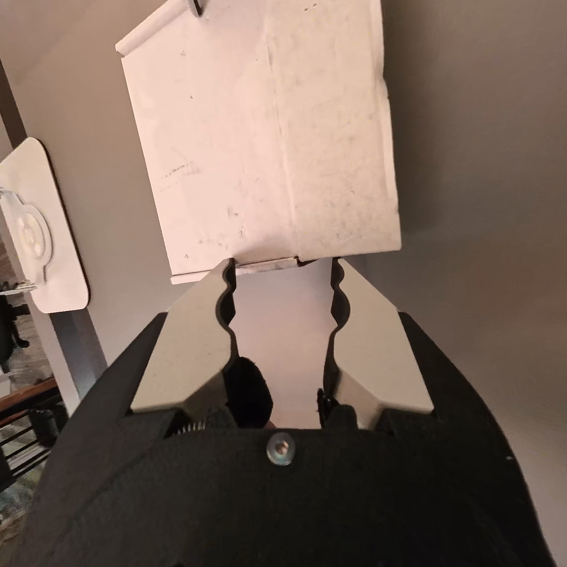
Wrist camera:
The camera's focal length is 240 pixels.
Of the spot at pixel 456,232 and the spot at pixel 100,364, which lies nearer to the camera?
the spot at pixel 456,232

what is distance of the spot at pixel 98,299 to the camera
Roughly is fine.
~32 cm

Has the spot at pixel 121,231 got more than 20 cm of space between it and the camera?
yes

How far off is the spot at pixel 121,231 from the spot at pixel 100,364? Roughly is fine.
~21 cm

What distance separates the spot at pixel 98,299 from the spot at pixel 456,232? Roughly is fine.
~40 cm

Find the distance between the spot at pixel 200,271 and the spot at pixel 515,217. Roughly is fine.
~19 cm

